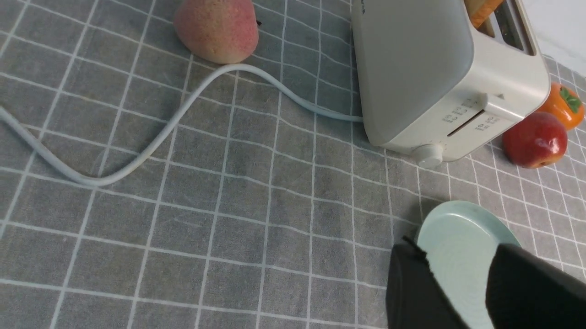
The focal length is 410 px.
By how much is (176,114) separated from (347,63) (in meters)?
0.25

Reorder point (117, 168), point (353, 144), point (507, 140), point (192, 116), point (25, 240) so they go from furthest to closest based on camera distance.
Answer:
point (507, 140), point (353, 144), point (192, 116), point (117, 168), point (25, 240)

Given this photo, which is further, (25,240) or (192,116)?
(192,116)

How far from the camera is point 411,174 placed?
0.53 m

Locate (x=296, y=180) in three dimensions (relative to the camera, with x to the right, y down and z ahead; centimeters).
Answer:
(0.0, 1.2, 42.7)

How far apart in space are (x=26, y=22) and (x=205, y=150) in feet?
0.58

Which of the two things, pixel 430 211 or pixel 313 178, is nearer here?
pixel 313 178

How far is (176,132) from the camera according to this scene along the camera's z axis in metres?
0.37

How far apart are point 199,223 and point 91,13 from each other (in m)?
0.21

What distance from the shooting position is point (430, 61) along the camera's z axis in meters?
0.39

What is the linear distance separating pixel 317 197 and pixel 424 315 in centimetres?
35.6

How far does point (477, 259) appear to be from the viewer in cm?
53.0

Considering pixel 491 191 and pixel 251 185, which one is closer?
pixel 251 185

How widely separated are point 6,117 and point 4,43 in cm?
6.8

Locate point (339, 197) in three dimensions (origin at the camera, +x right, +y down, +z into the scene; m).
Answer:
(0.048, 0.031, 0.450)

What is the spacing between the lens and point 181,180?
14.07 inches

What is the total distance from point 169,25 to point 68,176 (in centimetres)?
18.8

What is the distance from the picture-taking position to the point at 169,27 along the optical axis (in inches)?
16.28

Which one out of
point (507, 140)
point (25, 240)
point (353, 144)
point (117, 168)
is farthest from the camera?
point (507, 140)

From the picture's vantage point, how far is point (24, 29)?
1.099ft

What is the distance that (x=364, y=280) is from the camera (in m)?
0.42

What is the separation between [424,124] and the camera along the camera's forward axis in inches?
16.50

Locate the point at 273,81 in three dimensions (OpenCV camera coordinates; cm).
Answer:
(-2.5, -9.7, 45.1)
